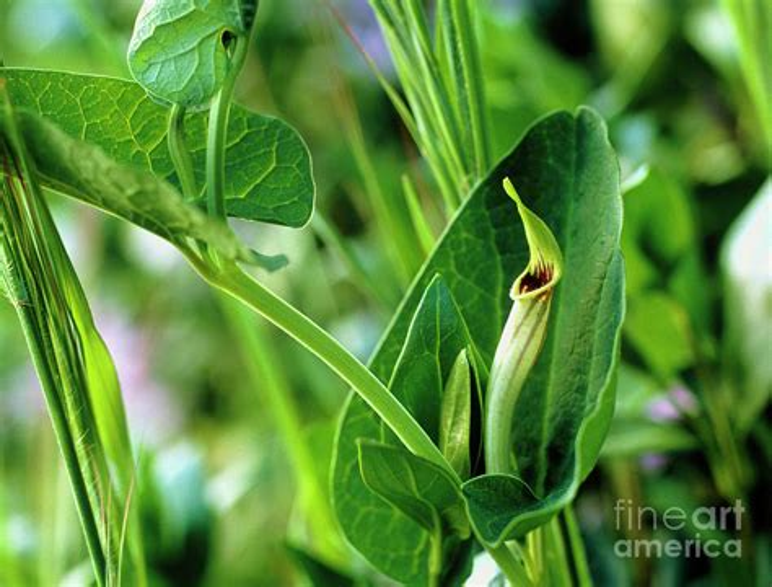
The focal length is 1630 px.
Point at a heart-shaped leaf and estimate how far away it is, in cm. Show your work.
Pixel: (414, 488)
Edge pixels: (359, 445), (468, 527)
Apparent size = sqrt((468 - 359)**2 + (527 - 445)**2) = 136 px
Real size ~ 2.1 cm
Distance = focal length * real size / apparent size = 1630 * 2.1 / 136 = 25.2 cm
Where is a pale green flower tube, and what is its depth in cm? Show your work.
Pixel: (520, 336)
Edge pixels: (494, 470), (539, 219)
Apparent size = sqrt((539 - 494)**2 + (470 - 219)**2) = 255 px
Real size ~ 3.8 cm
Distance = focal length * real size / apparent size = 1630 * 3.8 / 255 = 24.3 cm
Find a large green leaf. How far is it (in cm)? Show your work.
Pixel: (484, 302)
Edge pixels: (396, 576), (605, 126)
Apparent size = sqrt((605 - 396)**2 + (576 - 126)**2) = 496 px
Real size ~ 8.3 cm
Distance = focal length * real size / apparent size = 1630 * 8.3 / 496 = 27.3 cm
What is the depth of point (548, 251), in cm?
23.9
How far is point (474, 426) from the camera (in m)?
0.26
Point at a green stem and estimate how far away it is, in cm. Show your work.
Pixel: (328, 356)
Edge pixels: (194, 264), (458, 480)
Apparent size = sqrt((458 - 194)**2 + (480 - 264)**2) = 341 px
Real size ~ 4.9 cm
Distance = focal length * real size / apparent size = 1630 * 4.9 / 341 = 23.4 cm
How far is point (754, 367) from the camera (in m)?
0.39
